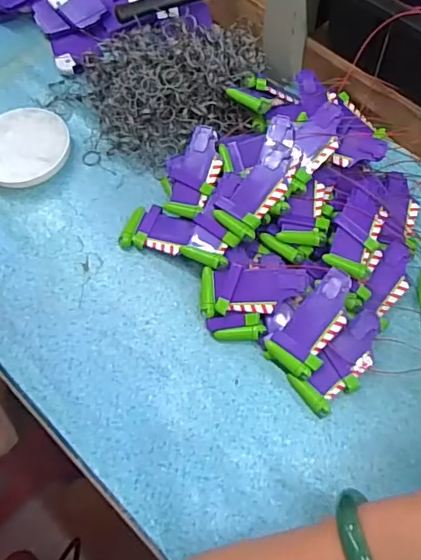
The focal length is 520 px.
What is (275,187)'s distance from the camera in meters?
0.446

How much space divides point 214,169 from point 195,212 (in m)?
0.045

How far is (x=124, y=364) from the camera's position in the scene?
17.85 inches

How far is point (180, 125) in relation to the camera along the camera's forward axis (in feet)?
1.661

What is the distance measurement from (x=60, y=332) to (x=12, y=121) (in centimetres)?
23.5

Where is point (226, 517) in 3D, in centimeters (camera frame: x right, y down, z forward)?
(1.4, 17.0, 40.9)

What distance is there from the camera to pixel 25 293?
0.482 m

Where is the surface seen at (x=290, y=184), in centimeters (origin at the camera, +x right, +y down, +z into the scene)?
(7.2, -8.6, 45.0)

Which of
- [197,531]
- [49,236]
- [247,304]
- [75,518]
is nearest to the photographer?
[197,531]

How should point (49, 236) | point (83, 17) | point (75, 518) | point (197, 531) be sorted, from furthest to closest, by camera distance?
point (75, 518) → point (83, 17) → point (49, 236) → point (197, 531)

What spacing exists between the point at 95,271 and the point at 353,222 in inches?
9.41

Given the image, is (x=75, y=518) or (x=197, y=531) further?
(x=75, y=518)

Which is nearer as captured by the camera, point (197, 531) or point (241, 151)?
point (197, 531)

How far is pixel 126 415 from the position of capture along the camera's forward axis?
44.0cm

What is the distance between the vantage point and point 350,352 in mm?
432

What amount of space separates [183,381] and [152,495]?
83 millimetres

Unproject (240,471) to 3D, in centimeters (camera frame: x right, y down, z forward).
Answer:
(2.4, 14.2, 41.8)

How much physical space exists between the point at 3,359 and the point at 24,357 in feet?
0.053

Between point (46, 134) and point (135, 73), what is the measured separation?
11.3cm

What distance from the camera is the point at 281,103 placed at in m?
0.508

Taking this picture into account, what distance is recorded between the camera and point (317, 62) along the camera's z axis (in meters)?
0.524

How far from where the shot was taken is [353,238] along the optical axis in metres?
0.448

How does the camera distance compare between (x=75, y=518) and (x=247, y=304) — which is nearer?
(x=247, y=304)
